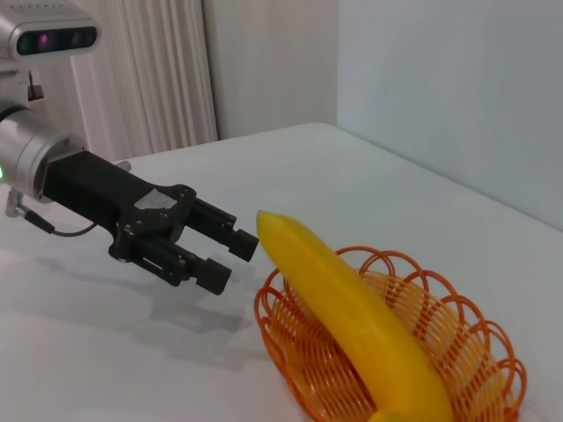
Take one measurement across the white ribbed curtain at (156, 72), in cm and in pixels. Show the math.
Actual span ≈ 34.3 cm
Edge pixels: (74, 83), (207, 66)
Apparent span = √((207 − 74)² + (83 − 66)²) = 134 px
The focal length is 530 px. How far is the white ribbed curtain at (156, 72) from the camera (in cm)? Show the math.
Distance from the camera = focal length × actual span ÷ apparent span = 530 × 34.3 ÷ 134 = 135.7 cm
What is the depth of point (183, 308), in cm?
40.3
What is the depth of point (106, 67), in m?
1.364
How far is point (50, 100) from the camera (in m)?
1.504
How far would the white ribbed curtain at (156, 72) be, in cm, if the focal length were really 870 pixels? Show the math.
Distance from the camera = focal length × actual span ÷ apparent span = 870 × 34.3 ÷ 134 = 222.7 cm
